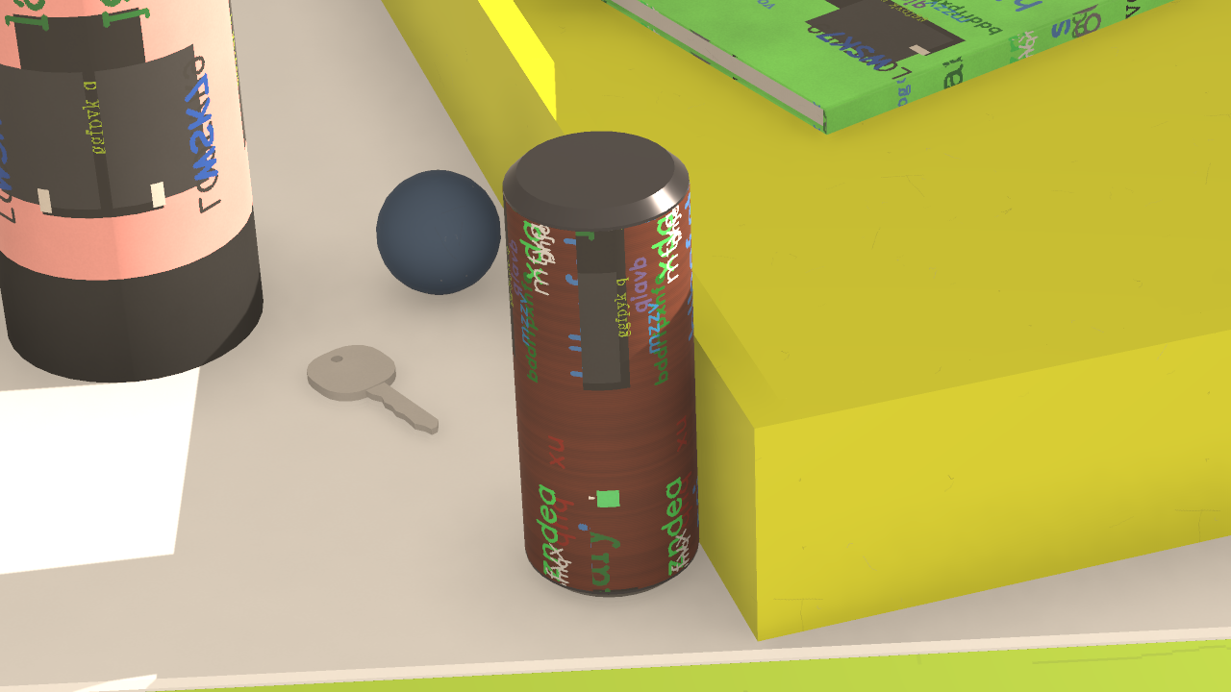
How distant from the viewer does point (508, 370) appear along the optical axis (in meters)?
1.080

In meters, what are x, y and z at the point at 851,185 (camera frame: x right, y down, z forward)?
(0.085, -0.058, 1.170)

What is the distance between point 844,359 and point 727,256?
78mm

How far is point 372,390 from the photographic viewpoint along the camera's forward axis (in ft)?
3.500

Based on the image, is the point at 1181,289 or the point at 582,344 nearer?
the point at 582,344

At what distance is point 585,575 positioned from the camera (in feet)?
3.160

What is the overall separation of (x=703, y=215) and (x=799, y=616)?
0.241 meters

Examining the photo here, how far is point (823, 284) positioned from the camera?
111.3 cm

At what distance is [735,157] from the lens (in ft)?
3.907

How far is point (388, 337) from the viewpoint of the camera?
1.100 m

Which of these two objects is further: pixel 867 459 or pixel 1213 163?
pixel 1213 163

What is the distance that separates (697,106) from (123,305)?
0.262 m

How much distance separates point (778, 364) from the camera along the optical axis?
1.071 meters

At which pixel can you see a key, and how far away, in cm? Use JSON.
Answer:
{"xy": [365, 381], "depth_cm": 107.1}

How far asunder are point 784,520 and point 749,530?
1.1 centimetres

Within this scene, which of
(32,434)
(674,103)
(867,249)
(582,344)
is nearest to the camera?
(582,344)

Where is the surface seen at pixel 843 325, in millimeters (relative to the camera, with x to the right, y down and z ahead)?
(77, -7, 1090)

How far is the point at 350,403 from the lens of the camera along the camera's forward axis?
1.066m
